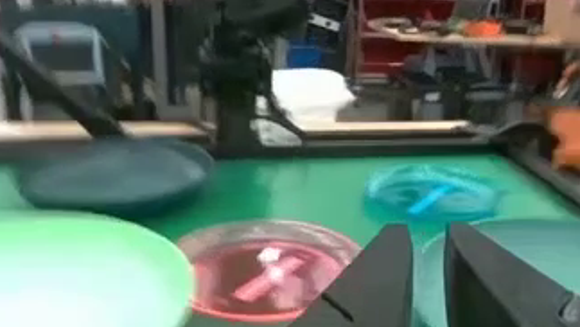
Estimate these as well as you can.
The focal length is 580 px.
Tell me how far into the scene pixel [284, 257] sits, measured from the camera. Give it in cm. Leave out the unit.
51.3
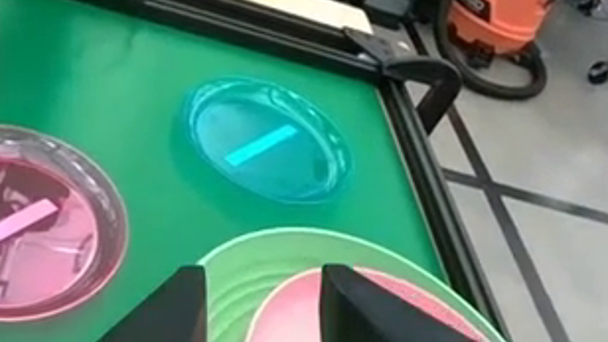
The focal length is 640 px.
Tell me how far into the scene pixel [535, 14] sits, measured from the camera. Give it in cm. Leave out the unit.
308.7
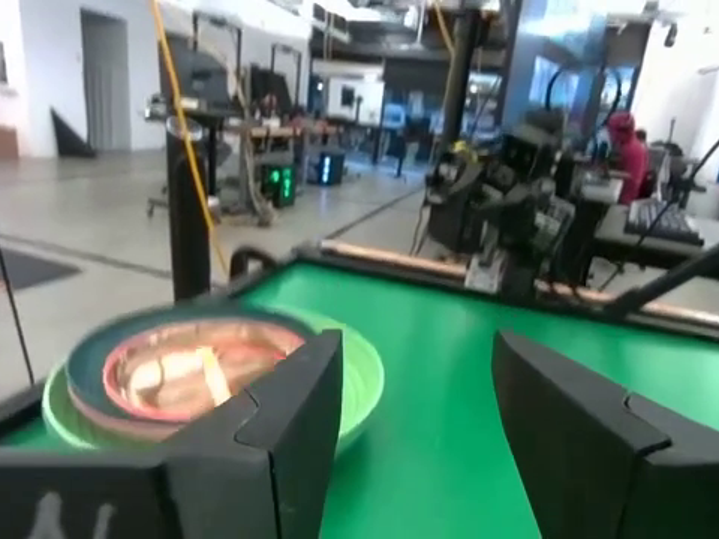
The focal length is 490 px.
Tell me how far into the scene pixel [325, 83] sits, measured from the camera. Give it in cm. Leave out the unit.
556.7
